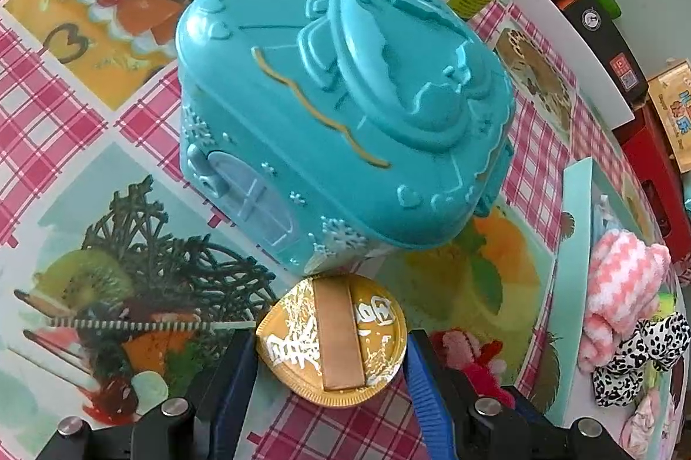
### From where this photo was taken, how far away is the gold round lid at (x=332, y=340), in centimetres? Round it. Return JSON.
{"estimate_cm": 12}

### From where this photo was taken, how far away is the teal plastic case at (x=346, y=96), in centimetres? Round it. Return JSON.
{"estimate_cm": 6}

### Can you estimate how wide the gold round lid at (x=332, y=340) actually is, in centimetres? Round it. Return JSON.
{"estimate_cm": 5}

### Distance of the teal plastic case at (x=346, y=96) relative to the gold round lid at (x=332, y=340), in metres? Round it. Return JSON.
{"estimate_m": 0.08}

